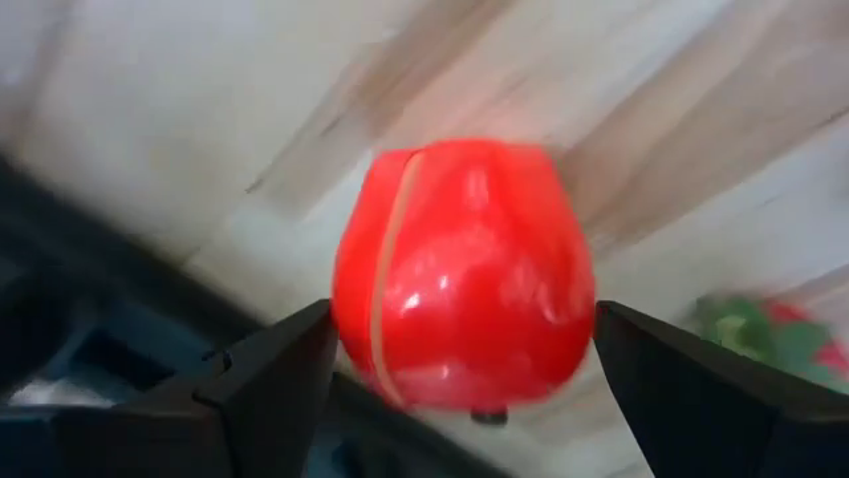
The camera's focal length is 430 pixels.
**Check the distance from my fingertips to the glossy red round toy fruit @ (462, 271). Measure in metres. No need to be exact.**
0.03 metres

